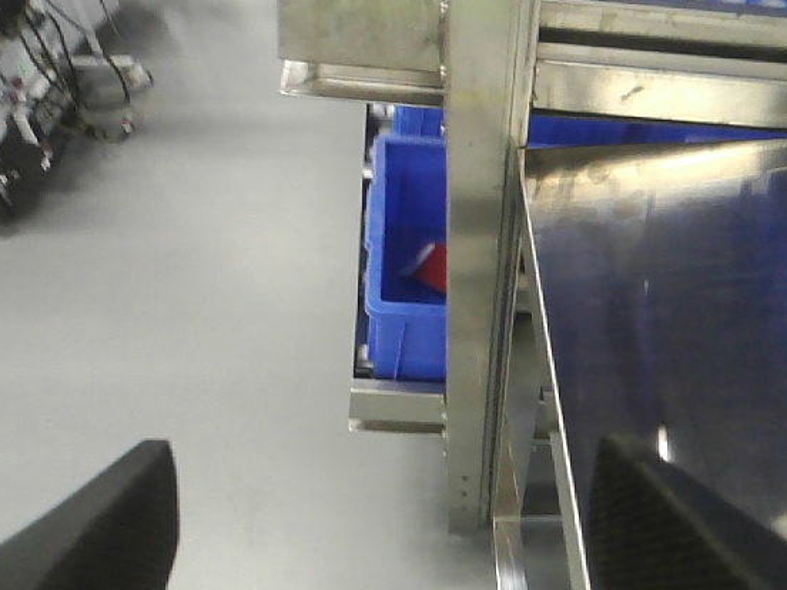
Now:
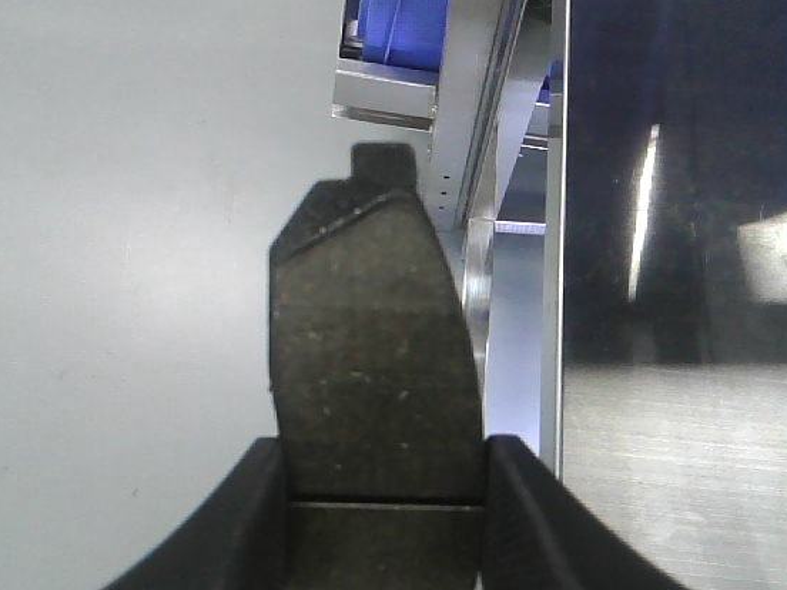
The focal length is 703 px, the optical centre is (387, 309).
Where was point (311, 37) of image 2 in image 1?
[325, 359]
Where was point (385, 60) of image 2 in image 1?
[396, 374]
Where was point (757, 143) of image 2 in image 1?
[746, 435]
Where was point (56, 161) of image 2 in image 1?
hidden
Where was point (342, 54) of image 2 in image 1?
[355, 374]
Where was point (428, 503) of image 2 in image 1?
out of view
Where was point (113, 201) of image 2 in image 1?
hidden
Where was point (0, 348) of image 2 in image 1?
out of view
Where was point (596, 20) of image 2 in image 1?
[574, 341]
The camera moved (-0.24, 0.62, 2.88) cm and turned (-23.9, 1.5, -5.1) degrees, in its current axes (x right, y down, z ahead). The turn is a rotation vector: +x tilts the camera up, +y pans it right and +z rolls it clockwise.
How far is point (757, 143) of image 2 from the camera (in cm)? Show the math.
Match in image 1: (746, 435)
Lens distortion: small
Corrected for the turn = (746, 435) rotated by (23.9, -1.5, 5.1) degrees = (725, 169)
Disparity in x = 725 - 757 = -32 px
Pixels from centre = 725 - 387 = 338 px
Depth = (focal length * move right - pixels from centre * move ahead) / disparity = (703 * (-0.24) - 338 * 2.88) / (-32) = (-168.72 - 973.44) / (-32) = -1142.16 / (-32) = 35.7 cm
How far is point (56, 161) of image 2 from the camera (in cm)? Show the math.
Match in image 1: hidden, so can't triangulate
Depth: about 121.1 cm
